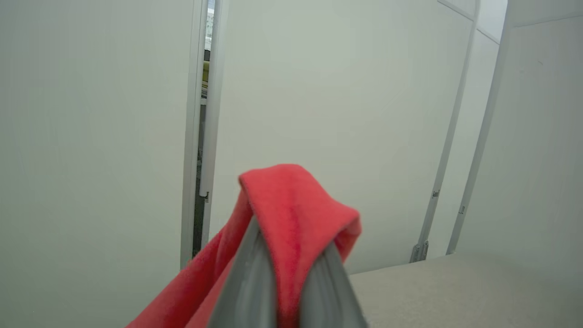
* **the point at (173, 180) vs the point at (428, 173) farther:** point at (428, 173)
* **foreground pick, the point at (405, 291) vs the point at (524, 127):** point at (405, 291)
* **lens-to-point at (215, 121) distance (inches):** 22
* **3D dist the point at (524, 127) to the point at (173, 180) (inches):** 45
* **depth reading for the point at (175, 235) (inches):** 24
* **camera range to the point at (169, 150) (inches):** 21
